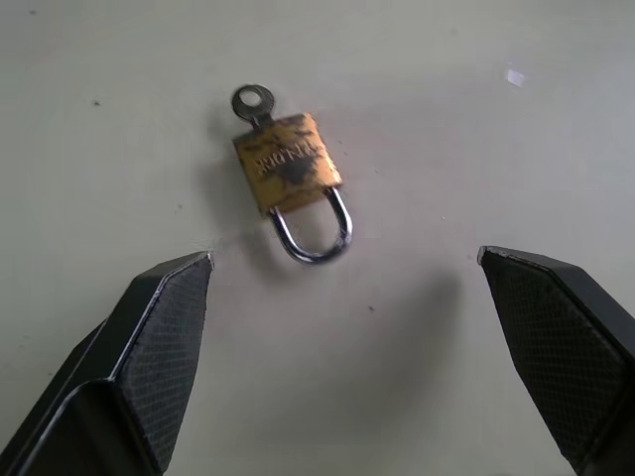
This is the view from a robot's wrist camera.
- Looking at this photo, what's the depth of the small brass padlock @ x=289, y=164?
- 0.102 m.
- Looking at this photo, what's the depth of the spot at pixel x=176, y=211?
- 0.111 m.
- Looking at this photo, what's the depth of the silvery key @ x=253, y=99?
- 0.116 m.
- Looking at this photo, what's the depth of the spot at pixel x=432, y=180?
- 0.117 m.
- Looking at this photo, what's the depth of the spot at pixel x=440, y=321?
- 0.106 m.
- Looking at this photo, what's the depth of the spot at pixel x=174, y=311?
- 0.076 m.
